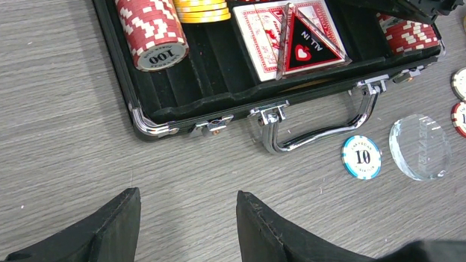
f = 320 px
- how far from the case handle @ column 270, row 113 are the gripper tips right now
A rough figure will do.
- It measures 12 centimetres.
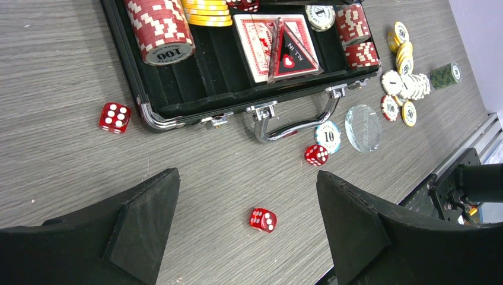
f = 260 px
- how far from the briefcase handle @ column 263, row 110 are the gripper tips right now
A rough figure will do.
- It measures 9 centimetres.
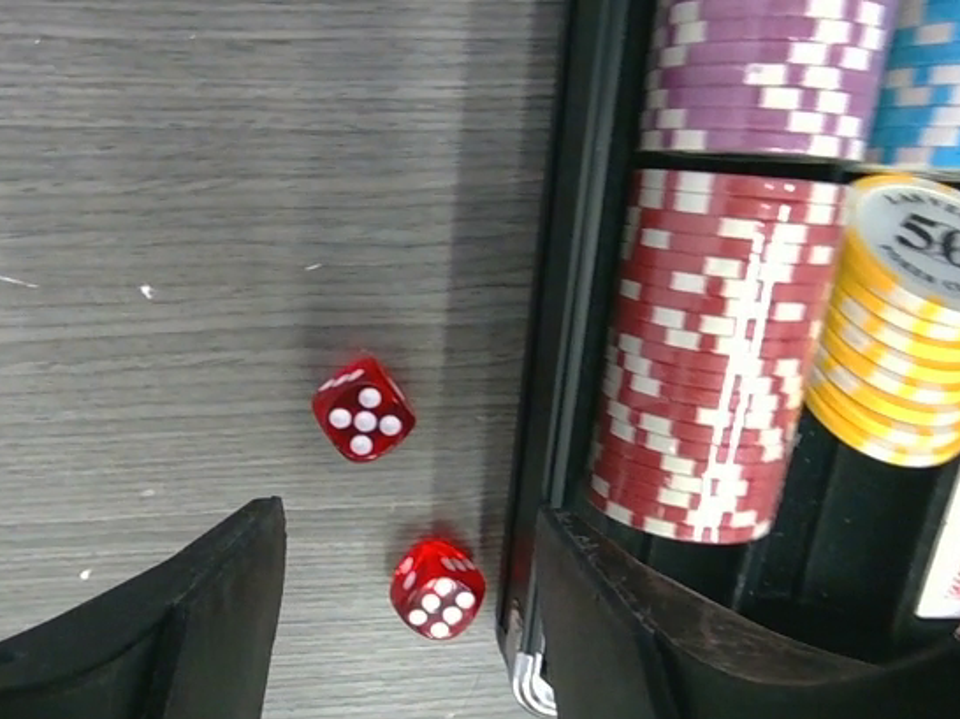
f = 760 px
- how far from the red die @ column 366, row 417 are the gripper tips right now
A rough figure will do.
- It measures 3 centimetres.
